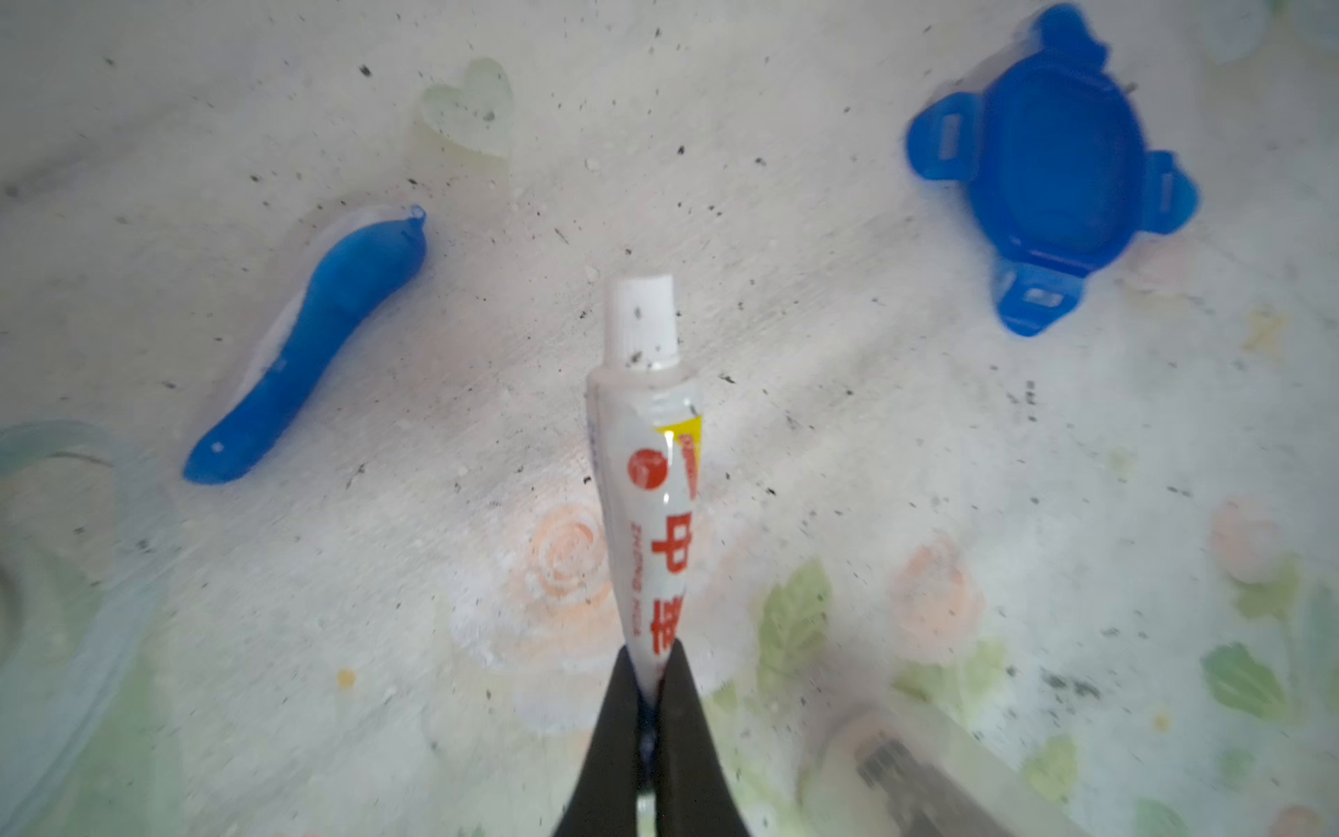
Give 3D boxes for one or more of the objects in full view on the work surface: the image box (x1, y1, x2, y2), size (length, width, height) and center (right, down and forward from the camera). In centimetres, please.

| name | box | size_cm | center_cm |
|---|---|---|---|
| blue plastic handle | [183, 206, 426, 484] | [10.5, 2.1, 1.6] | [-11.8, -2.3, 15.2] |

